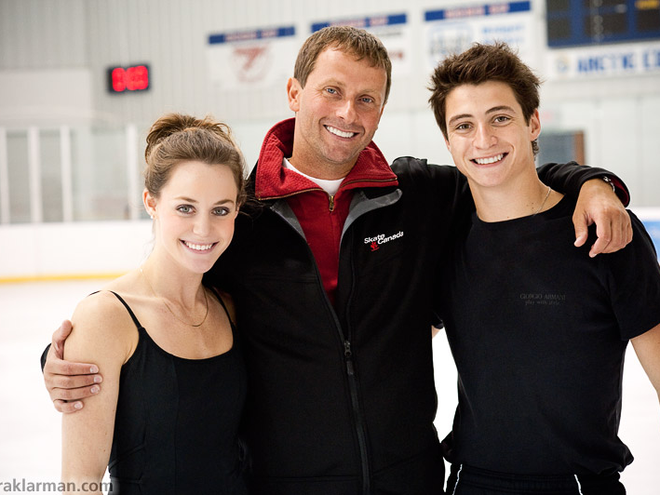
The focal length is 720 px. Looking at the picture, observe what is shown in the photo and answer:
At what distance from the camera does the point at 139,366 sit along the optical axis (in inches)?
74.4

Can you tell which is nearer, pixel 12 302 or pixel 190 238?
pixel 190 238

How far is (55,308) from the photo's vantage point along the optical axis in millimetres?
9633

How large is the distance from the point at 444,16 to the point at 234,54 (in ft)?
14.3

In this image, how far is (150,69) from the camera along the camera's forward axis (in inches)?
601

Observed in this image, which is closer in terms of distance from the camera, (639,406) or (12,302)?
(639,406)

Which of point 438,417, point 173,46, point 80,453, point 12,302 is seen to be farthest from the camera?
point 173,46

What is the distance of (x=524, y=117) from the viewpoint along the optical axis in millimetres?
2136

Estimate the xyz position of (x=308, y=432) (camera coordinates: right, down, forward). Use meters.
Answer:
(-0.06, 0.53, 2.07)

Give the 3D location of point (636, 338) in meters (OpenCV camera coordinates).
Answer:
(0.83, 0.24, 1.94)

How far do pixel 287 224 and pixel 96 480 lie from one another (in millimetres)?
870

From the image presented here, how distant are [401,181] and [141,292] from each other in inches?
34.8

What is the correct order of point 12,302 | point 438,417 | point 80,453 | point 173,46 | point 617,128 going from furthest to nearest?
point 173,46 → point 617,128 → point 12,302 → point 438,417 → point 80,453

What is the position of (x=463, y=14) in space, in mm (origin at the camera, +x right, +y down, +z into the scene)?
(2524, -4421, 13643)

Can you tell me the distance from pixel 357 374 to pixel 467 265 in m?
0.46

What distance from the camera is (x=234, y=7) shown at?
49.2 ft

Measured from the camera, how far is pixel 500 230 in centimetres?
210

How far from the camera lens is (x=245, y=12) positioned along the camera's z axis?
14.9 m

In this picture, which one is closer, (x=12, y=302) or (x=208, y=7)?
(x=12, y=302)

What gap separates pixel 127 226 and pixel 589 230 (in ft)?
38.7

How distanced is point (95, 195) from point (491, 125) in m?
12.2

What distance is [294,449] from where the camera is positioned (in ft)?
6.81

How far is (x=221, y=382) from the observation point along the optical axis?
78.5 inches
